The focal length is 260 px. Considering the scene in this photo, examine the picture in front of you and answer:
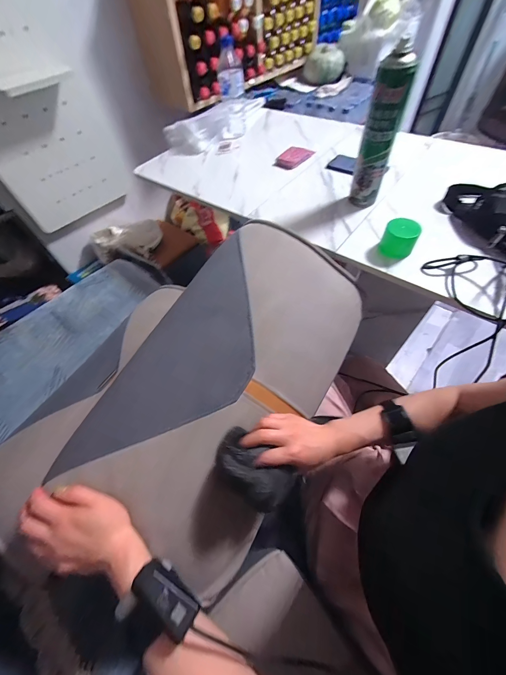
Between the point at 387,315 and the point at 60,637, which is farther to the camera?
the point at 387,315

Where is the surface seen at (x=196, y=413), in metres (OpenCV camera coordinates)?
(-0.107, 0.144, 0.494)

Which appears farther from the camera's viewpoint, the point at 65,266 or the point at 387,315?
the point at 65,266

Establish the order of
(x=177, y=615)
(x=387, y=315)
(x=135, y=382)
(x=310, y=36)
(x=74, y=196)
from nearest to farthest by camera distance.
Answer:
(x=177, y=615) < (x=135, y=382) < (x=387, y=315) < (x=74, y=196) < (x=310, y=36)

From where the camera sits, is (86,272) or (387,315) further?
(86,272)

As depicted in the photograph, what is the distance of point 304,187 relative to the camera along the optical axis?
0.706 metres

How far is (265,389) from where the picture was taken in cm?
43.4

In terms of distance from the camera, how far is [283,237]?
0.514m

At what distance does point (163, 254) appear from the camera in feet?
4.091

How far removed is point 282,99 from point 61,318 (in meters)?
1.249

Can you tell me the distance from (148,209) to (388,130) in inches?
41.91

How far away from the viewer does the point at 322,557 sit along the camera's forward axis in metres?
0.416

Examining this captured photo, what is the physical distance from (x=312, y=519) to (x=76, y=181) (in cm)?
128.2

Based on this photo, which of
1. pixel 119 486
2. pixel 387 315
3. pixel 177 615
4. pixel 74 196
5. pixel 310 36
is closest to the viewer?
pixel 177 615

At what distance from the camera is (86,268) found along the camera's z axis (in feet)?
3.784

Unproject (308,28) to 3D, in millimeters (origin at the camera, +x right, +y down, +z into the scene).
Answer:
(231, -1293, 1098)

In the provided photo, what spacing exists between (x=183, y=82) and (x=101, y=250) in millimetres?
676

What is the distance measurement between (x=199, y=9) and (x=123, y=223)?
0.753 m

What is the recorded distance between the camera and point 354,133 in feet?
2.926

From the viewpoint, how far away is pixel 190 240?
124.2cm

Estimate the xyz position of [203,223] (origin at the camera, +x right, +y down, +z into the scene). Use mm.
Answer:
(-247, -569, 1307)

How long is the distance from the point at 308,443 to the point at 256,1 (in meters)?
1.403

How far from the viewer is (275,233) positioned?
1.688 ft
